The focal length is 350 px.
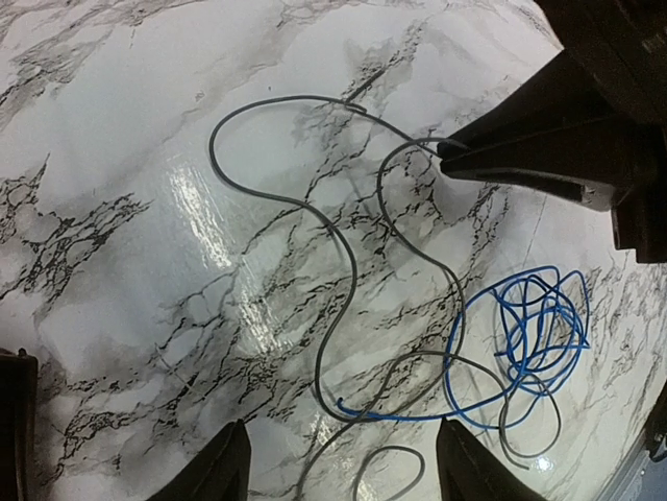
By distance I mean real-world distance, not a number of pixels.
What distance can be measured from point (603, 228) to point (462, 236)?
163 millimetres

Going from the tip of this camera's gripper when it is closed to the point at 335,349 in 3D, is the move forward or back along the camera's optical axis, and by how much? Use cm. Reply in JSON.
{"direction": "forward", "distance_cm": 6.0}

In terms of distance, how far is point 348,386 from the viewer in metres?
0.153

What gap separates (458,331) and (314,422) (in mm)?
86

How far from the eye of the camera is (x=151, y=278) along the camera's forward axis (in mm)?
130

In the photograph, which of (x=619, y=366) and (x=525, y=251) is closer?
(x=525, y=251)

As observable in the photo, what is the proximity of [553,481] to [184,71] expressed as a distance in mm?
356

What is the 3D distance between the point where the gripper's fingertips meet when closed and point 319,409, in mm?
57

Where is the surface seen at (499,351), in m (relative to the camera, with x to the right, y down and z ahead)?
(0.092, 0.054, 0.184)

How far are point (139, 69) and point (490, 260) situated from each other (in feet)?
0.686

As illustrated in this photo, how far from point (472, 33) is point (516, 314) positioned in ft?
0.640

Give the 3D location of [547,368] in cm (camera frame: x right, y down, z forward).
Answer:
(13.7, 7.3, 19.6)

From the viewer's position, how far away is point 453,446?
0.078 meters

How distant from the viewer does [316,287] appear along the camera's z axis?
0.153m

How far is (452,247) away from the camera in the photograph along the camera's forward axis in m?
0.178

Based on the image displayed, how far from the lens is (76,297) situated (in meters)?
0.118

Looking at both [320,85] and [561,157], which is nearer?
[561,157]

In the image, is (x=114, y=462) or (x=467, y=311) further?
(x=467, y=311)

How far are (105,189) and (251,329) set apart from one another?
8.8 cm

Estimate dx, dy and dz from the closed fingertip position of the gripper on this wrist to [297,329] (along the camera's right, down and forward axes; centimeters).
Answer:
(-1.9, -2.2, 5.5)

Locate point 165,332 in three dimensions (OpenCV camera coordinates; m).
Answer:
(-0.071, 0.030, 0.130)

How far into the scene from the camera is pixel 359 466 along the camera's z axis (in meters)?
0.151

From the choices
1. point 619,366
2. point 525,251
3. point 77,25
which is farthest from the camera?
point 619,366

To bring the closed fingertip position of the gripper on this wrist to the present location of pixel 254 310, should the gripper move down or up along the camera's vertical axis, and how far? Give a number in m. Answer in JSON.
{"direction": "up", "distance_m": 0.031}

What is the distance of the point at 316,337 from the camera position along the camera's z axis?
0.150 meters

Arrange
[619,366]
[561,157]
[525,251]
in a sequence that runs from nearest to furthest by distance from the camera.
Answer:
[561,157]
[525,251]
[619,366]

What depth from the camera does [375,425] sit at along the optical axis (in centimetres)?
15.5
